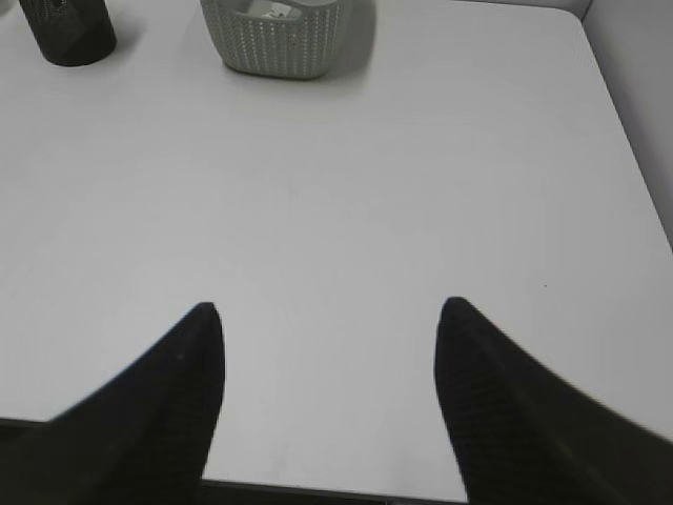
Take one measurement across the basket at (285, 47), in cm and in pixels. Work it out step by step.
True size ≈ 13.7 cm
Edges: (211, 39), (347, 39)
Size in the image = 347 - 211 = 136 px
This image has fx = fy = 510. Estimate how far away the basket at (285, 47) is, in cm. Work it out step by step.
Depth = focal length × true size / size in the image = 510 × 13.7 / 136 = 51.4 cm
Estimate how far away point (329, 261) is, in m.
0.40
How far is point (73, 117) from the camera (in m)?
0.50
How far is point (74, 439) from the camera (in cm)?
6.8
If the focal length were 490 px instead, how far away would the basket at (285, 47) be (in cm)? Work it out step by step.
Depth = focal length × true size / size in the image = 490 × 13.7 / 136 = 49.4 cm
